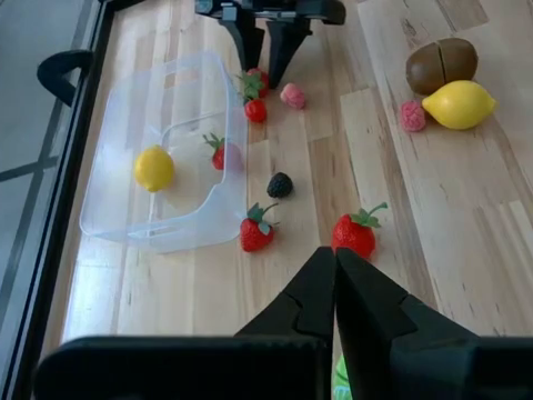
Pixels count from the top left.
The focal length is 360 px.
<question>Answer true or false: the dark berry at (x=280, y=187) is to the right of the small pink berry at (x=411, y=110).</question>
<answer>false</answer>
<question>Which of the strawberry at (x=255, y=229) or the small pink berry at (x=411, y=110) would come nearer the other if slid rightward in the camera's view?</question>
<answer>the strawberry</answer>
